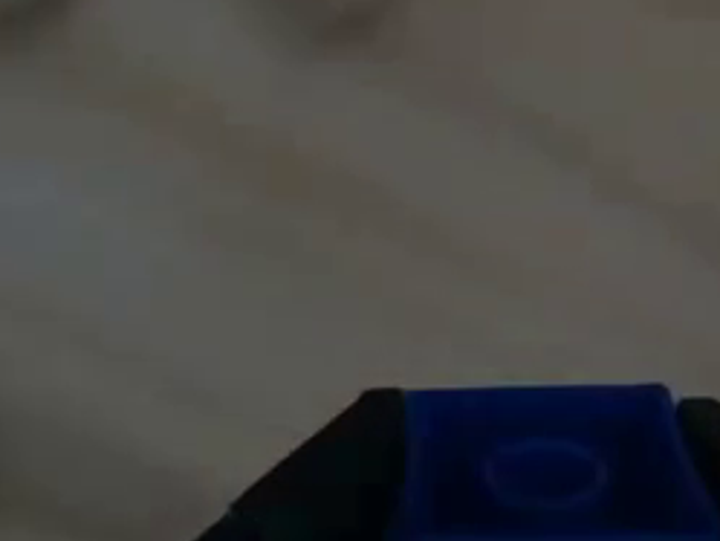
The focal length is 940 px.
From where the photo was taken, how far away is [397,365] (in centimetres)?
24.5

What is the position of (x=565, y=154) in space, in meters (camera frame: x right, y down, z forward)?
(0.054, -0.030, 0.241)

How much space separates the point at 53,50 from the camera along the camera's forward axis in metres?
0.233

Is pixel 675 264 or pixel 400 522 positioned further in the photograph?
pixel 675 264

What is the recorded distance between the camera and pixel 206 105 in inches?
9.30

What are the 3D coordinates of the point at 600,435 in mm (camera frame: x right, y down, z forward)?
(25, 17, 97)

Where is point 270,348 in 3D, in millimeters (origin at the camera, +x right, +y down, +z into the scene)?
(-22, 20, 243)

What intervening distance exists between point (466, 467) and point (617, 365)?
0.164m

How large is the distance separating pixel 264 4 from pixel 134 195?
0.186ft

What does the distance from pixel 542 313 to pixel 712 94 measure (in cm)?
7.4

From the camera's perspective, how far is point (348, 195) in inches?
9.44

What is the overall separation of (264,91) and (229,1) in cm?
2.3

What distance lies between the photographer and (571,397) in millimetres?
99

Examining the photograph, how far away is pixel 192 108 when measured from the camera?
9.29 inches

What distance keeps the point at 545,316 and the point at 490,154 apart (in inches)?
1.77

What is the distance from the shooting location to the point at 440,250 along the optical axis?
0.794 feet

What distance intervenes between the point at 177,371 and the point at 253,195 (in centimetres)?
4.8

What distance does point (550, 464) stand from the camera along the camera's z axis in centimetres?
9.2

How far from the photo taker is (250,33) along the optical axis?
0.235 meters

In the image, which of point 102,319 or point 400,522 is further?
point 102,319
